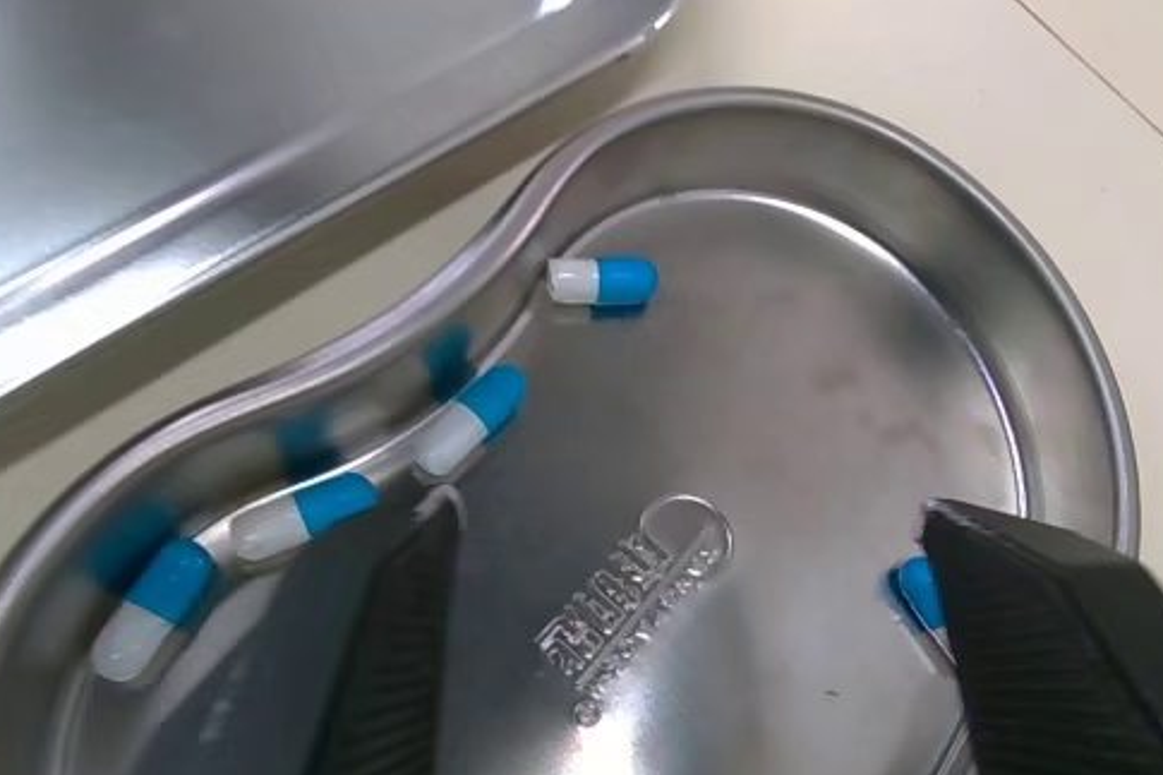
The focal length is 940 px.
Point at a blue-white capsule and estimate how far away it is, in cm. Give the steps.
Location: (303, 514)
Edges: (233, 544), (373, 486)
Size in pixels = sqrt((373 - 233)**2 + (544 - 486)**2) = 152 px
True size ~ 2.0 cm
Distance = focal length * true size / size in pixels = 940 * 2.0 / 152 = 12.4 cm
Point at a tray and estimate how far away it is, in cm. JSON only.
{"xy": [857, 346], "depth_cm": 16.6}
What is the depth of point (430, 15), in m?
0.18
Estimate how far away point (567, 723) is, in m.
0.14
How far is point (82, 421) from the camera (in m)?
0.14
